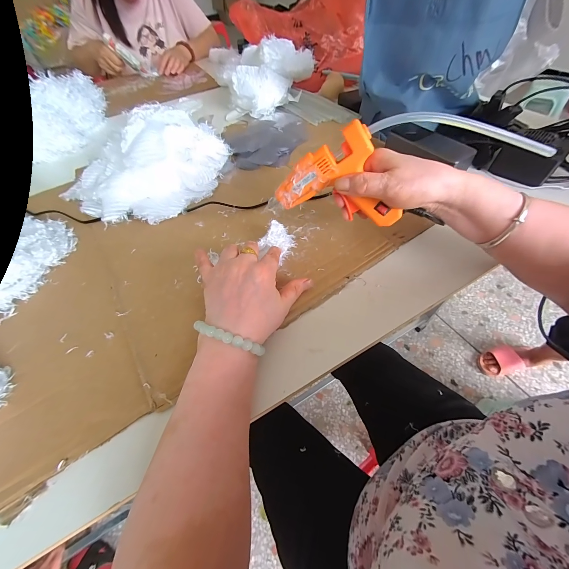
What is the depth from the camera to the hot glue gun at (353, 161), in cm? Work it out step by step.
Edge pixels: (286, 208), (398, 208)
Physical span across the view ~ 12.3 cm
Span in pixels = 398 - 286 = 112 px
Focal length ~ 250 px
Depth = focal length * physical span / span in pixels = 250 * 12.3 / 112 = 27.5 cm
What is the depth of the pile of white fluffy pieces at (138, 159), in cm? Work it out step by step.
Edge pixels: (200, 104), (103, 221)
Physical span across the view ~ 25.3 cm
Span in pixels = sqrt((200 - 103)**2 + (221 - 104)**2) = 152 px
Depth = focal length * physical span / span in pixels = 250 * 25.3 / 152 = 41.6 cm
